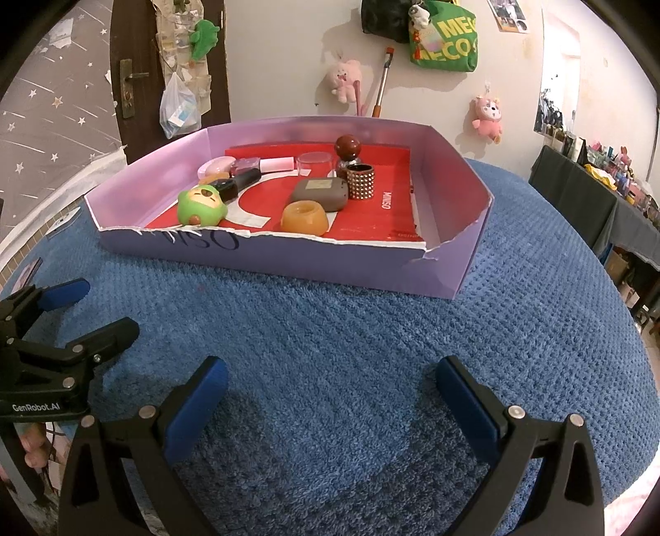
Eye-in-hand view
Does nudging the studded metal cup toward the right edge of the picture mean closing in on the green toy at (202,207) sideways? no
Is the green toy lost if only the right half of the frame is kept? yes
